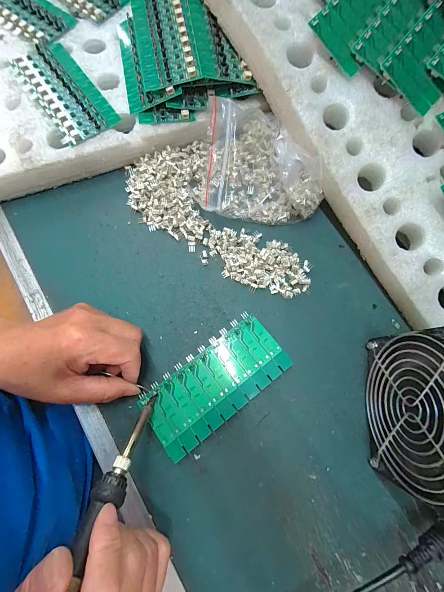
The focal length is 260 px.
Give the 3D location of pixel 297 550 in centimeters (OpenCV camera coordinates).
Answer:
(6.4, 21.8, 22.3)

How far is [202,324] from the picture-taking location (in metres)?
0.27

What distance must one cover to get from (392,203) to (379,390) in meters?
0.18

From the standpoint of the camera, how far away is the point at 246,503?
0.757 ft

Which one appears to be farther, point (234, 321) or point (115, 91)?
point (115, 91)

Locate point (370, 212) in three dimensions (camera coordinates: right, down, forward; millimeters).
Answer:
(144, -81, 254)

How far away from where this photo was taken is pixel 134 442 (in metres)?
0.21

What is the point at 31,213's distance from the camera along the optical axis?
29.6cm

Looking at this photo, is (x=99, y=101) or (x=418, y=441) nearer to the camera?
(x=418, y=441)

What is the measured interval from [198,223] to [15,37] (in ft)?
1.03

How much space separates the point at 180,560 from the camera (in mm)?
218

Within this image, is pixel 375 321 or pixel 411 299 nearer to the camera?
pixel 411 299

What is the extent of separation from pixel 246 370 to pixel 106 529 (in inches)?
5.87

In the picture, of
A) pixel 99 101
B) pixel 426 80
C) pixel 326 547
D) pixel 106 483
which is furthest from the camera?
pixel 99 101

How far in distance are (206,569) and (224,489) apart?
0.06m

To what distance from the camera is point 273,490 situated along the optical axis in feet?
0.77

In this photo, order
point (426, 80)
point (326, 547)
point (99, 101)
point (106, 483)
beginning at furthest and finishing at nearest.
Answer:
1. point (99, 101)
2. point (426, 80)
3. point (326, 547)
4. point (106, 483)

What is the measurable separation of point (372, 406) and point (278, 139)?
28.4cm

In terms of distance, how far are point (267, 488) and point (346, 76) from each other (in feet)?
1.31

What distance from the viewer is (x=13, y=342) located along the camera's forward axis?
0.659 feet

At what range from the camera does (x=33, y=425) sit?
0.27 meters

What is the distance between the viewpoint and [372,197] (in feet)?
0.83

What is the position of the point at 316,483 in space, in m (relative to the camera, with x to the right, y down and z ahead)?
(0.085, 0.169, 0.236)
